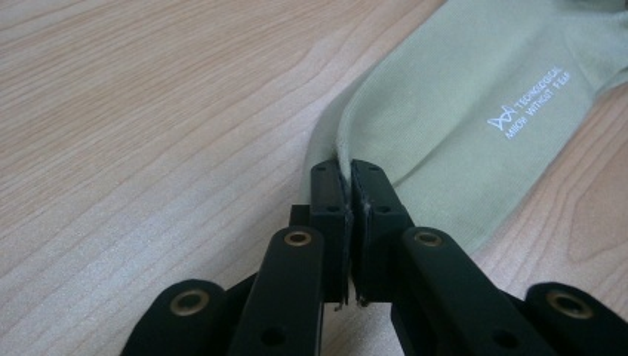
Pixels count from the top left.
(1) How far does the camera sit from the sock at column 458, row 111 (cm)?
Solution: About 11.9cm from the camera.
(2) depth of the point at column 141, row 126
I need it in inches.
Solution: Its depth is about 4.8in.
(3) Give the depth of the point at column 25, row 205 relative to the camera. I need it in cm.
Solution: Roughly 10.9cm.
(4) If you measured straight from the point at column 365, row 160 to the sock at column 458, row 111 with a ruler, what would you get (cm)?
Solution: approx 4.3cm
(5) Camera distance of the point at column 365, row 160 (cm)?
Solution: Around 10.7cm.
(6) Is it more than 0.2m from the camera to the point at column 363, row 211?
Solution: No
